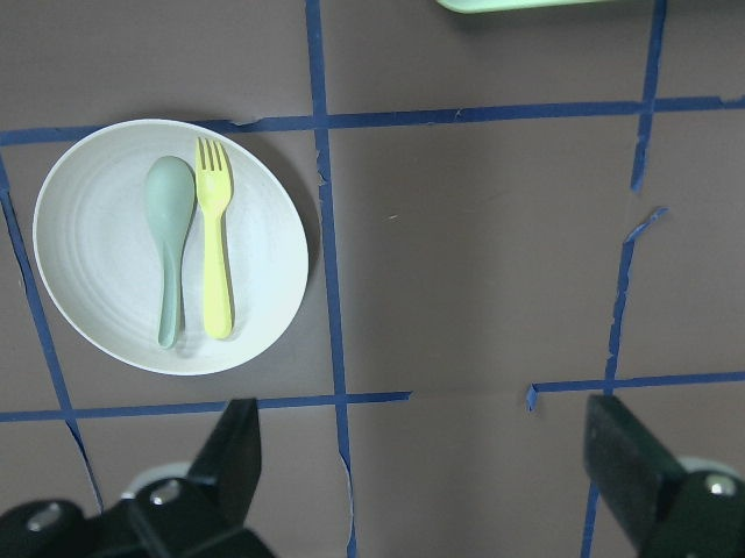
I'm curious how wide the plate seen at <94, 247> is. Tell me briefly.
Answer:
roughly 0.198 m
